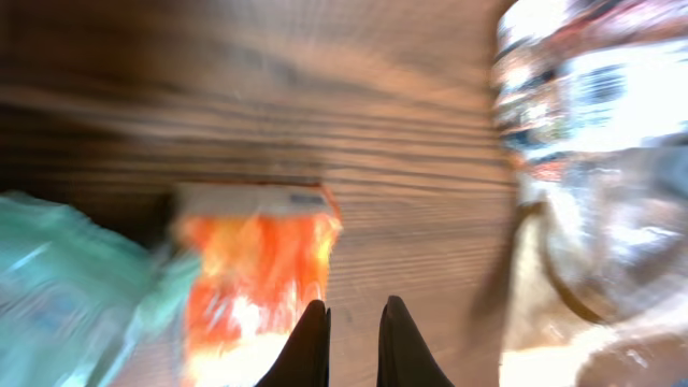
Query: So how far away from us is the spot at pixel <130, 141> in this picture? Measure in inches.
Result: 4.1 in from the camera.
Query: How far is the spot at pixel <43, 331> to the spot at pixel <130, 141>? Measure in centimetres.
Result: Approximately 5.5 cm.
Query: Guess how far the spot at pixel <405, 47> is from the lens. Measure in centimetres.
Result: Approximately 12.5 cm.
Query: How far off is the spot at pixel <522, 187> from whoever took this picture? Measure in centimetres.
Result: Somewhere near 18.7 cm.
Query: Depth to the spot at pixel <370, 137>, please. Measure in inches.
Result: It's roughly 5.4 in from the lens.
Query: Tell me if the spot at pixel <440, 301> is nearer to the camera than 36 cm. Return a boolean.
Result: true
